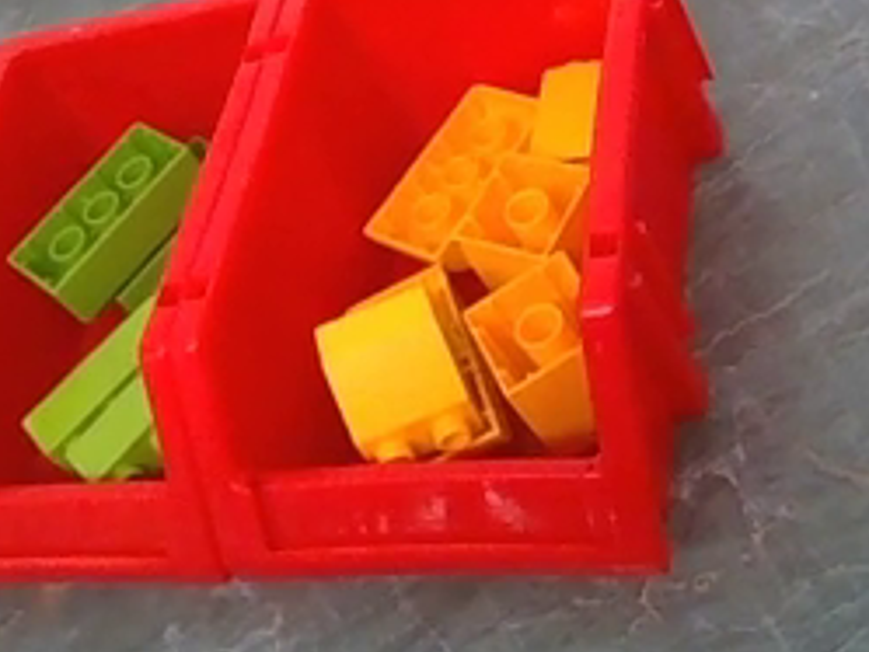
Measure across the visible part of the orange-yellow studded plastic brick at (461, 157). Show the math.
Real size ≈ 6.0 cm
Endpoints: (405, 254), (501, 91)
Size in pixels = √((501 − 405)² + (254 − 91)²) = 189 px
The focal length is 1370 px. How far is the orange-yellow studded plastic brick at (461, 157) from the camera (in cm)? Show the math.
Distance = focal length × real size ÷ size in pixels = 1370 × 6.0 ÷ 189 = 43.5 cm
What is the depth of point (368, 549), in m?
0.34
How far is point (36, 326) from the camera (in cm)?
46.5
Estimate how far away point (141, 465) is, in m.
0.40
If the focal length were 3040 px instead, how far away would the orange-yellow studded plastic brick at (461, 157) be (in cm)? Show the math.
Distance = focal length × real size ÷ size in pixels = 3040 × 6.0 ÷ 189 = 96.5 cm
